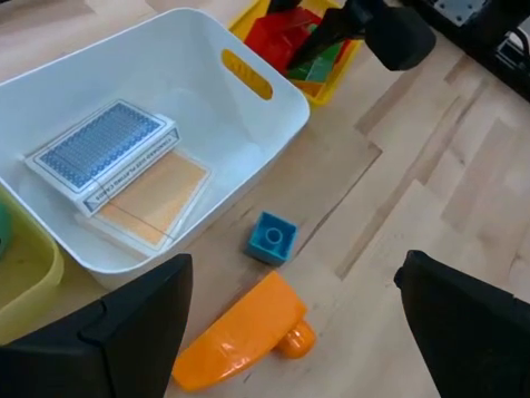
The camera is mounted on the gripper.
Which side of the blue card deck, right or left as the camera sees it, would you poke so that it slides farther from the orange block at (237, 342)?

Right

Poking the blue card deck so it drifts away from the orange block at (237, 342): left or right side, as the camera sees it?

Right

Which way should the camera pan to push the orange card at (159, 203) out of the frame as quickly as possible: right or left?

Right

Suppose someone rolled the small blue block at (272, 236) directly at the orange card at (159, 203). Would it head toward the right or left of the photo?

Left

